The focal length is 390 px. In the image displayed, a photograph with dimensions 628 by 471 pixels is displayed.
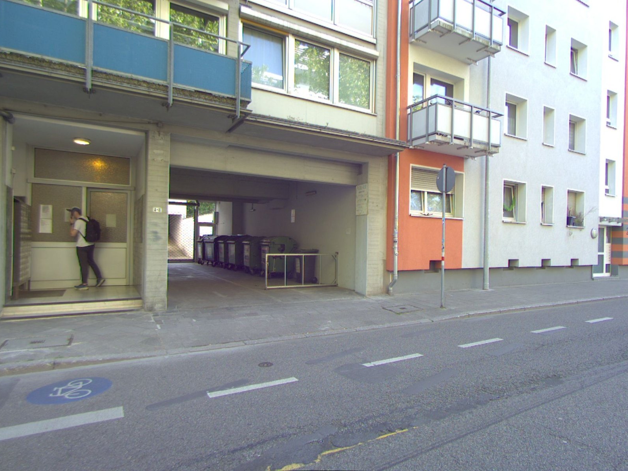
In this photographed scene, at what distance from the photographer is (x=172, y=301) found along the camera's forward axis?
26.4 ft

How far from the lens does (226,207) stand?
1980 cm

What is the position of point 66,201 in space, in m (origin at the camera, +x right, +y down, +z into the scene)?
(-5.64, -0.74, 9.00)

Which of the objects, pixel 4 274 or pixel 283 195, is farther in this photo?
pixel 283 195

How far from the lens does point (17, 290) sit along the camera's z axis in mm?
8170

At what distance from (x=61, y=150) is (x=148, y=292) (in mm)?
4164

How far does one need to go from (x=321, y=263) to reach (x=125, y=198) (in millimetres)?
5847

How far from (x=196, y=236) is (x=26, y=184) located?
1190cm

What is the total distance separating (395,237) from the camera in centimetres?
1031

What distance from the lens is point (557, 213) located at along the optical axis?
554 inches

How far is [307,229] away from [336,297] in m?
4.34

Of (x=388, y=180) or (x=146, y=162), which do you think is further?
(x=388, y=180)

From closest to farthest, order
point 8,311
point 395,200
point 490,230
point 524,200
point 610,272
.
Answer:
1. point 8,311
2. point 395,200
3. point 490,230
4. point 524,200
5. point 610,272

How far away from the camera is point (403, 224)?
34.1ft

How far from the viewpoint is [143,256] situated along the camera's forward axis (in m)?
7.41

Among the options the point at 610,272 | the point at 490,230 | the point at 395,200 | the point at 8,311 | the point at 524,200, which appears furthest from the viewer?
the point at 610,272

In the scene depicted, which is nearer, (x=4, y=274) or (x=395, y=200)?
(x=4, y=274)

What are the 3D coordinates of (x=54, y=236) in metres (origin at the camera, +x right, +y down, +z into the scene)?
(-5.85, 0.01, 8.90)

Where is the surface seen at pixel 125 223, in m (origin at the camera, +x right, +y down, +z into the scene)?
(-4.62, -0.27, 9.60)

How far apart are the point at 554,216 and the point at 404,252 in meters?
7.38

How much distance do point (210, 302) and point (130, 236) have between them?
2998 millimetres

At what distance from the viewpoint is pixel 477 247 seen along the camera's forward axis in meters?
11.9

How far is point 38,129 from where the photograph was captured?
7.65 metres
